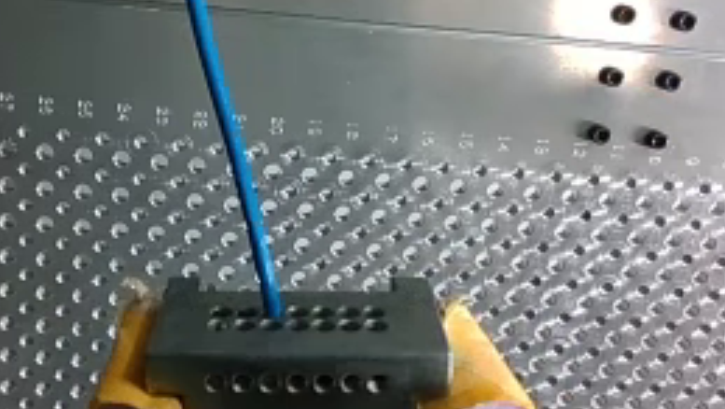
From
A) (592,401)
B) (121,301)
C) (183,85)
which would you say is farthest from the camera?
(592,401)

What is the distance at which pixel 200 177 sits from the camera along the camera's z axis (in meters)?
0.441

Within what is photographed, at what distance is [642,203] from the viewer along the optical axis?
1.540ft

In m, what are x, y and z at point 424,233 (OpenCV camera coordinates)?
(0.033, 0.016, 0.463)

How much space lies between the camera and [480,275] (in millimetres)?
473

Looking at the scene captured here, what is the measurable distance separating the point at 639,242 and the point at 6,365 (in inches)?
14.14

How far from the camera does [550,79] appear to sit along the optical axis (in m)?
0.444

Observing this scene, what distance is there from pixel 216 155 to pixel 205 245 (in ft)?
0.166

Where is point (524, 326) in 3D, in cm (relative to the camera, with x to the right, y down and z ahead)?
(9.1, 6.9, 48.5)

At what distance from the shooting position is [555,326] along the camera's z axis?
486 mm

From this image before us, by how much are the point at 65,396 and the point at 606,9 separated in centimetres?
35.9

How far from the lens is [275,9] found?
1.376ft

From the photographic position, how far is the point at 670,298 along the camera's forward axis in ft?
1.600

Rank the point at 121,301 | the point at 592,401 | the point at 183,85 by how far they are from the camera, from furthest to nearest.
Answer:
1. the point at 592,401
2. the point at 121,301
3. the point at 183,85

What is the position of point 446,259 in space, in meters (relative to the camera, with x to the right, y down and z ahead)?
(0.046, 0.030, 0.472)

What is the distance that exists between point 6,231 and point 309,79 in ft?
0.596

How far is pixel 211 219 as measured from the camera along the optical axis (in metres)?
0.450

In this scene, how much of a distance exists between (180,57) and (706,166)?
282 millimetres

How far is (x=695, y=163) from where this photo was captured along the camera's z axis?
0.465 metres

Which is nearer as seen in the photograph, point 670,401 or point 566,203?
point 566,203

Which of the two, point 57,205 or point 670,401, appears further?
point 670,401

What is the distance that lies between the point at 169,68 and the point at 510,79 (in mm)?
174

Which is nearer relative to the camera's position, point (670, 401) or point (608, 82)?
point (608, 82)
